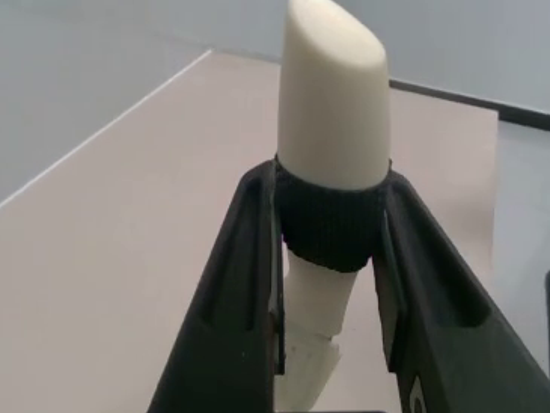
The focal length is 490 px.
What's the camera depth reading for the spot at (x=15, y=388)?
About 461 mm from the camera.
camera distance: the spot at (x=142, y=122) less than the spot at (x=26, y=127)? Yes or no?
no
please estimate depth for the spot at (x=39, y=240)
Estimated at 625 mm.
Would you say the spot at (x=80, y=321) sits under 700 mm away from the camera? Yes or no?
yes
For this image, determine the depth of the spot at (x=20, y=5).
Depth: 594 mm.
